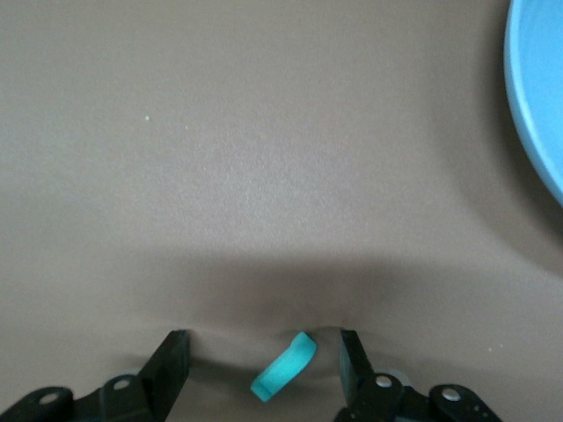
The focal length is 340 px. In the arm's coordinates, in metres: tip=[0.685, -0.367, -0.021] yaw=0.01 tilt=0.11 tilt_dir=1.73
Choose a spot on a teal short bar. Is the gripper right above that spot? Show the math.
Teal short bar: at (284, 364)
Going straight down, the gripper lands at: (262, 343)
Gap right in the image ≈ 0.010 m
Gap up in the image ≈ -0.001 m
Image right, in the arm's axes = (cos(yaw), sin(yaw)) = (cos(0.01), sin(0.01)) = (1.000, 0.010)
Image up, in the arm's axes = (-sin(yaw), cos(yaw)) = (-0.010, 1.000)
Move = gap right * image right + gap up * image up = 0.010 * (1.000, 0.010) + (-0.001) * (-0.010, 1.000) = (0.010, -0.001) m
Goal = tip + move = (0.685, -0.367) + (0.010, -0.001) = (0.695, -0.368) m
Length of the move = sqrt(0.010^2 + (-0.001)^2) = 0.010 m
Lined up (within 0.02 m)? 0.010 < 0.02, so yes
